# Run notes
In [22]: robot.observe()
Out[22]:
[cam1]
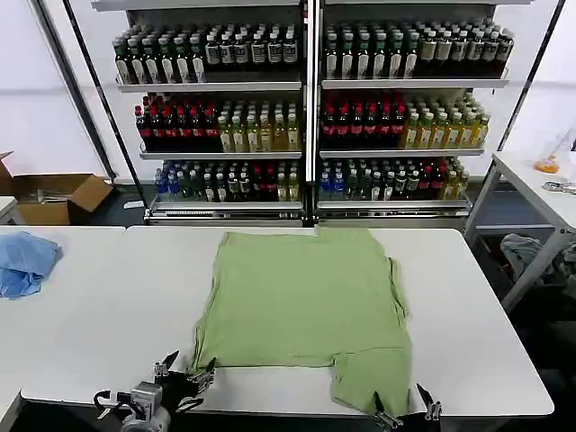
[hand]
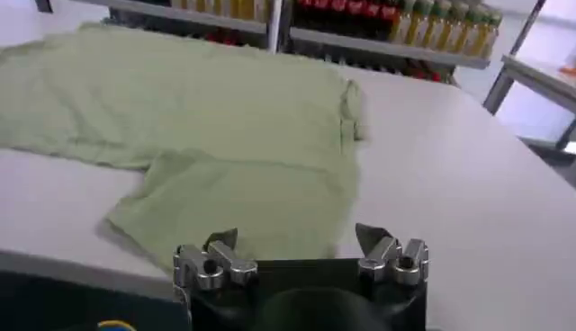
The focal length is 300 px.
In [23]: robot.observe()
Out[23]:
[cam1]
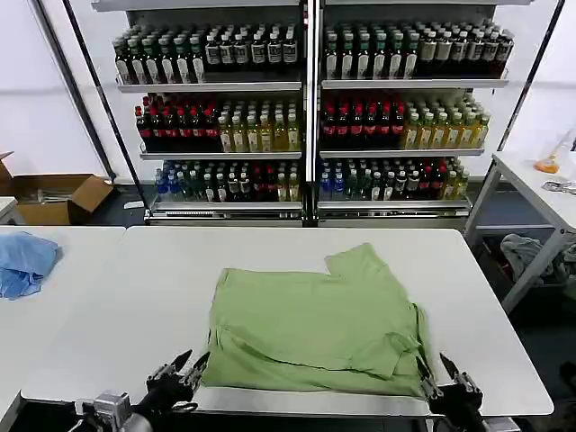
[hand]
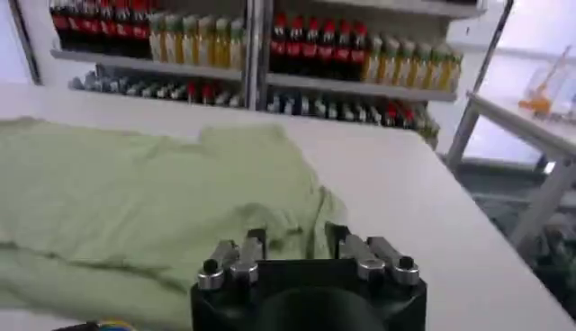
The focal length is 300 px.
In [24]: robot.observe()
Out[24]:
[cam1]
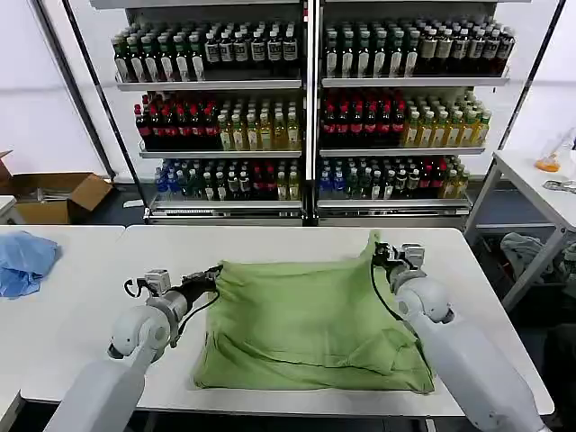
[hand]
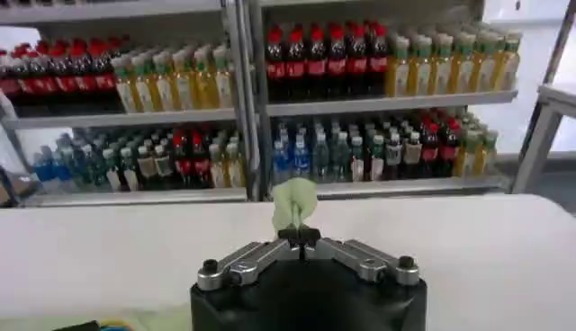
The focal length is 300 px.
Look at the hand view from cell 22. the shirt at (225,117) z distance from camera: 38.8 centimeters
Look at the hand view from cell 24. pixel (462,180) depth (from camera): 112.6 centimeters
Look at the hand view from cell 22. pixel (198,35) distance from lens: 152.2 centimeters
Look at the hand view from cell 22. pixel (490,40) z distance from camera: 125.4 centimeters
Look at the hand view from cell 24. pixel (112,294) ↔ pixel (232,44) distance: 78.9 centimeters
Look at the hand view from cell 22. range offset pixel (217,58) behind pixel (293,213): 32.7 centimeters
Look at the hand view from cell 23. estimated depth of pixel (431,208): 44.0 centimeters
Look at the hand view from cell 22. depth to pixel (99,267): 19.4 centimeters
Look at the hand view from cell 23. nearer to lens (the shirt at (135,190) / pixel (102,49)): The shirt at (135,190)
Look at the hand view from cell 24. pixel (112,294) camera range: 29.3 centimeters
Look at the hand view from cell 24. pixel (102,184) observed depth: 122.0 centimeters
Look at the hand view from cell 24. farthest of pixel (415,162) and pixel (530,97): Pixel (530,97)
